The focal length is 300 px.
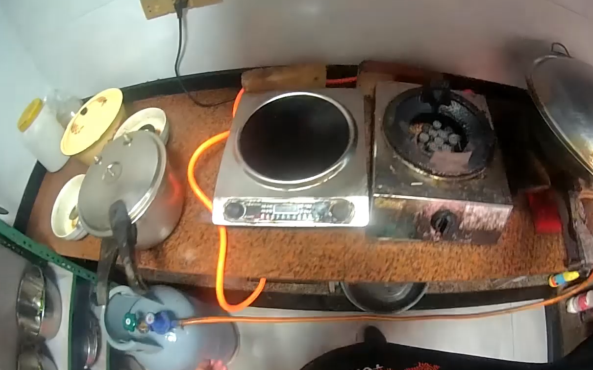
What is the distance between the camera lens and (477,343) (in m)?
1.086

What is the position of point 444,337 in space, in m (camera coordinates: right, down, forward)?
(0.656, 0.703, 1.135)

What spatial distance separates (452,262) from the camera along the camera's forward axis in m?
0.582

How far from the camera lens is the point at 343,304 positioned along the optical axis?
4.005 feet

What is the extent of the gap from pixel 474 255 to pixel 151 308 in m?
0.959

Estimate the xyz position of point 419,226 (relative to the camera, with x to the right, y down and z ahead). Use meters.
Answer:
(0.246, 0.083, 0.570)

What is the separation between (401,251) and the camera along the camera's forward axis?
61.4 centimetres

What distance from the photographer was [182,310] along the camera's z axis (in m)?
0.855

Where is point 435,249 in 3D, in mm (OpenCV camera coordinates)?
(302, 142, 604)

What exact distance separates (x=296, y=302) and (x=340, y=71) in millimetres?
1260

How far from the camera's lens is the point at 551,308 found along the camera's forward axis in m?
1.030

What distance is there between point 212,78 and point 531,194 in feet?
3.336

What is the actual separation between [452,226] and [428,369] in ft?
1.228

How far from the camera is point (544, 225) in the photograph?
58.6 cm

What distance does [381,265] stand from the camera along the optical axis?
23.76 inches

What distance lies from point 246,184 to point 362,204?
0.248m

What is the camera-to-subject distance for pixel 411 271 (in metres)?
0.585

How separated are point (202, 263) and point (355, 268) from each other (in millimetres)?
348
